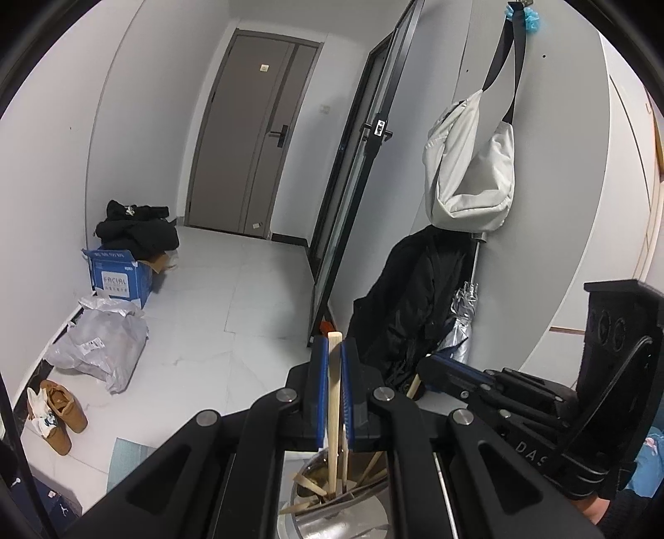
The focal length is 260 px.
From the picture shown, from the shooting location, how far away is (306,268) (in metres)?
2.037

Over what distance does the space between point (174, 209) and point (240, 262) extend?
96.5 centimetres

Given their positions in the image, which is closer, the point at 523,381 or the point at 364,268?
the point at 523,381

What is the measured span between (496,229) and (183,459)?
55.8 centimetres

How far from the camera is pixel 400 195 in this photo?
83.7 cm

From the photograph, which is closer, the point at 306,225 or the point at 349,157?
the point at 349,157

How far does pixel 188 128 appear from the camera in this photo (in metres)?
1.677

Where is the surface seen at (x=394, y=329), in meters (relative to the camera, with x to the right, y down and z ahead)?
(0.121, 0.089, 0.474)

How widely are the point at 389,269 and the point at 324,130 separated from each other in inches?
77.00

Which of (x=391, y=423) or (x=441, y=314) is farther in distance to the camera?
(x=441, y=314)

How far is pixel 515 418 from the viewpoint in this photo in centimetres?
8.8

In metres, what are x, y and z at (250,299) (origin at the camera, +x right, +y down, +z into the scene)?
(-0.464, 0.095, 1.417)

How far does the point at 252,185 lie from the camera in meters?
2.148

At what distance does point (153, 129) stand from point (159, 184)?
0.482 metres

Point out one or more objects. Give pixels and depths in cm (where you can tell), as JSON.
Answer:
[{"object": "black coat", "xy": [414, 307], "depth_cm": 45.4}, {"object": "metal holder", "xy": [332, 493]}, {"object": "grey bag", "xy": [469, 166]}, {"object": "wooden chopstick", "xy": [333, 414]}]

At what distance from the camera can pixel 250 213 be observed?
227.2cm

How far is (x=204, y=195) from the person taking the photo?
2092mm

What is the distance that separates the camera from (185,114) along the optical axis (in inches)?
58.76
